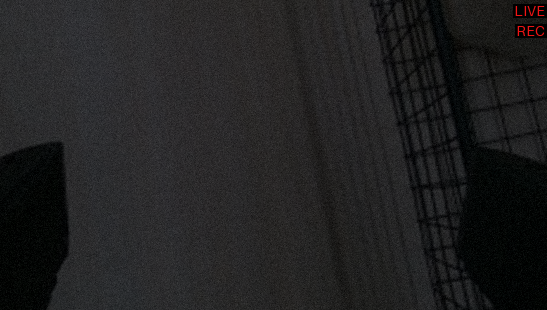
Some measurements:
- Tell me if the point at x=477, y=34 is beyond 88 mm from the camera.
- Yep
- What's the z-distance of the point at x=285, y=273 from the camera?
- 218 mm
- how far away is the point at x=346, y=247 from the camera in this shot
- 219 mm
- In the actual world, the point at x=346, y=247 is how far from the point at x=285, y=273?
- 28 mm
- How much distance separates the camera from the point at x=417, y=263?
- 219 mm
